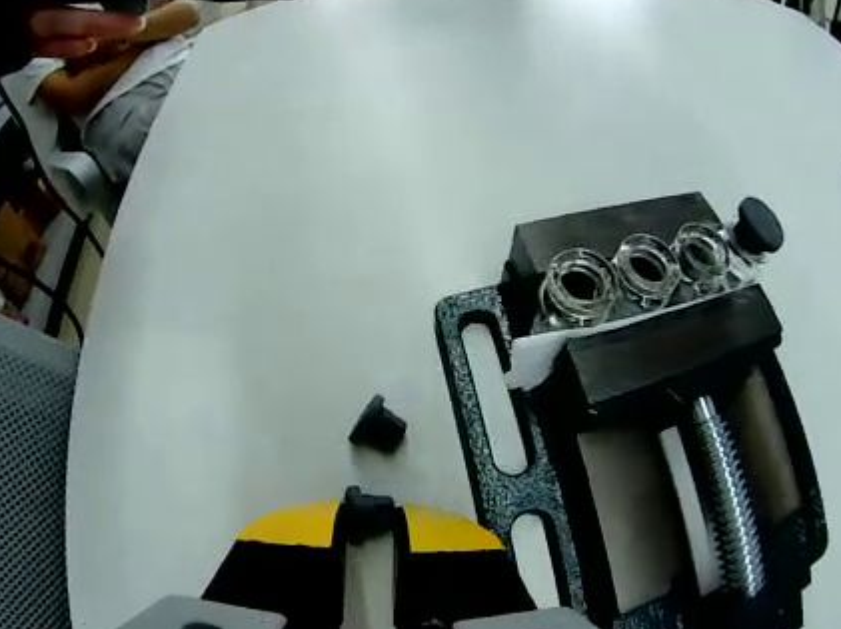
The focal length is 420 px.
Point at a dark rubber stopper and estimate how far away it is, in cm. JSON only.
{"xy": [378, 428], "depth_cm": 13.1}
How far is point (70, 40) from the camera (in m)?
0.133
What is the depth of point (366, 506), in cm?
12.0
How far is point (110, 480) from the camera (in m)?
0.150
